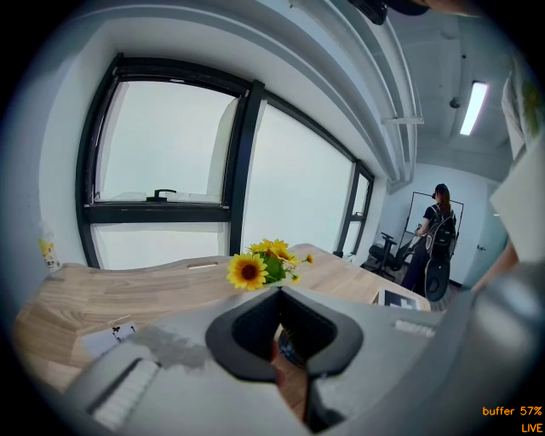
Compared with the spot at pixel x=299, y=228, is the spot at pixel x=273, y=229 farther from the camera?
no

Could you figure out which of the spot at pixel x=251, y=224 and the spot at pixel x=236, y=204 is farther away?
the spot at pixel x=251, y=224

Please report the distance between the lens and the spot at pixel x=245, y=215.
~87.3 cm

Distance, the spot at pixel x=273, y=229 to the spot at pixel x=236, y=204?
~43.0 cm

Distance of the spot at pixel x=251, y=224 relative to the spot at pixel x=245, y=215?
~9.2 cm

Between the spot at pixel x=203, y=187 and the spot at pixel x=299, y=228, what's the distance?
~90.4 cm

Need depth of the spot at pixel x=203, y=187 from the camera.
~70.2 cm

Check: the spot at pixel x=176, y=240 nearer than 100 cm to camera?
yes

